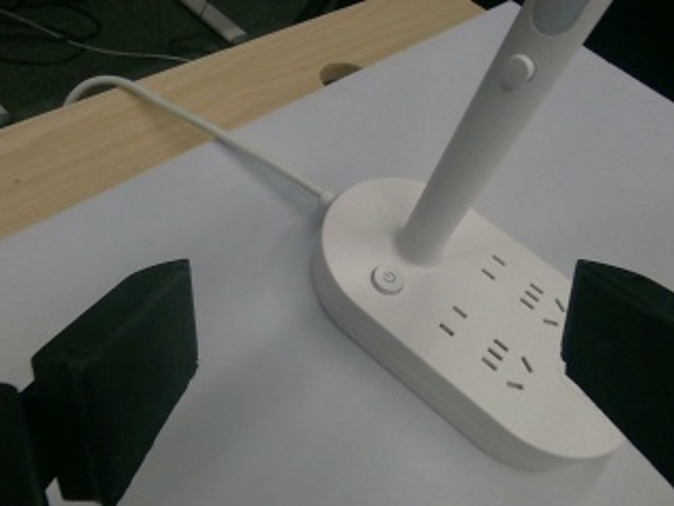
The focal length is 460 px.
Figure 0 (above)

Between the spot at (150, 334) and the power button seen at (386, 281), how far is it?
The estimated distance from the spot at (150, 334) to the power button seen at (386, 281) is 15.3 centimetres.
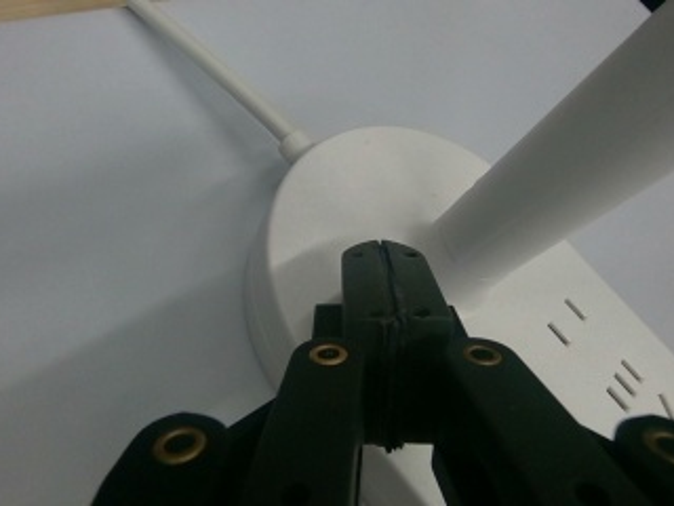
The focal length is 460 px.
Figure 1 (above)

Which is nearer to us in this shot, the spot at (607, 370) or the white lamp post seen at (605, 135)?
When the spot at (607, 370) and the white lamp post seen at (605, 135) are compared by distance to the camera, the closer is the white lamp post seen at (605, 135).
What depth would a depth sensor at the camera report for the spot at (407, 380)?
The image puts the spot at (407, 380) at a depth of 7.6 centimetres.
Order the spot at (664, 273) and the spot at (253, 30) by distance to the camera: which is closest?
In the comparison between the spot at (664, 273) and the spot at (253, 30), the closer to the camera is the spot at (253, 30).
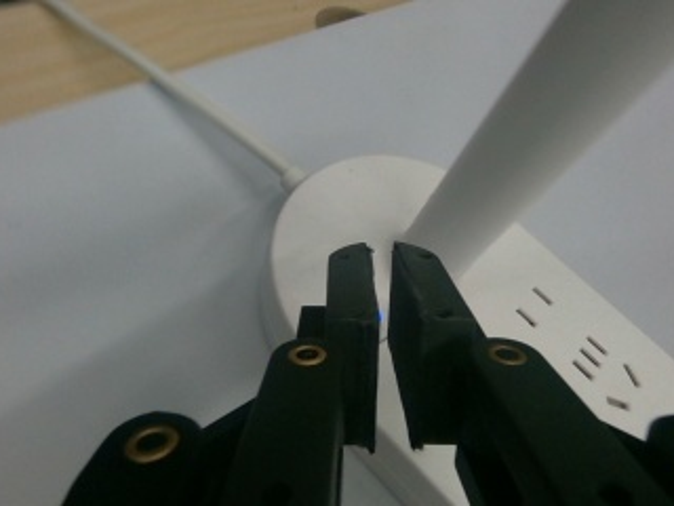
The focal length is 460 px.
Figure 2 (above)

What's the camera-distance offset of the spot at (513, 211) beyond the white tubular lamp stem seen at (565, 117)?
The offset in depth of the spot at (513, 211) relative to the white tubular lamp stem seen at (565, 117) is 2.5 centimetres.
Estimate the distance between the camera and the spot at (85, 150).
From where the picture was taken, the spot at (85, 150) is about 17.8 centimetres away.
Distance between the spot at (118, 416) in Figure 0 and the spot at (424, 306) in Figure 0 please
The spot at (118, 416) in Figure 0 and the spot at (424, 306) in Figure 0 are 16.8 centimetres apart.
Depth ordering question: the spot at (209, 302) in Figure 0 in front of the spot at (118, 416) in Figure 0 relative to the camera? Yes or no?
No.
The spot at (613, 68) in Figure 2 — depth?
From the lens, the spot at (613, 68) in Figure 2 is about 8.0 centimetres away.
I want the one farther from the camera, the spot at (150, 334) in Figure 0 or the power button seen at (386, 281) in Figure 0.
Seen from the camera, of the spot at (150, 334) in Figure 0 and the power button seen at (386, 281) in Figure 0 the further one is the power button seen at (386, 281) in Figure 0.
